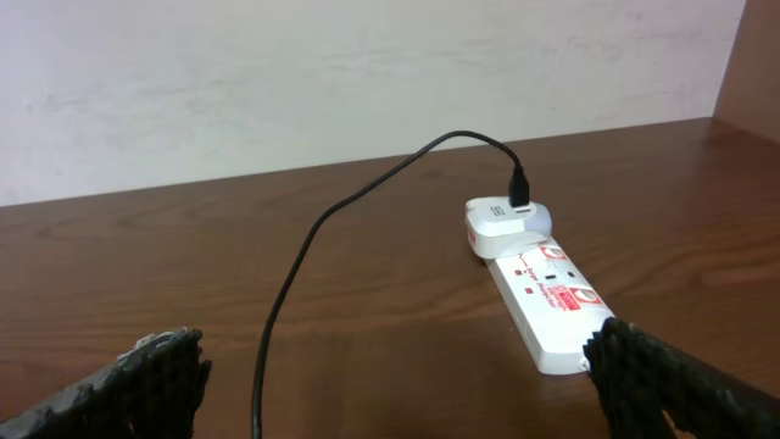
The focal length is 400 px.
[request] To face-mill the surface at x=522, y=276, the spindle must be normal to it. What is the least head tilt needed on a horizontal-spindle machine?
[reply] 83 degrees
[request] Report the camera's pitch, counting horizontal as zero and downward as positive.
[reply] 32 degrees
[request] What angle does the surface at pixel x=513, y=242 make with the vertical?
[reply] 23 degrees
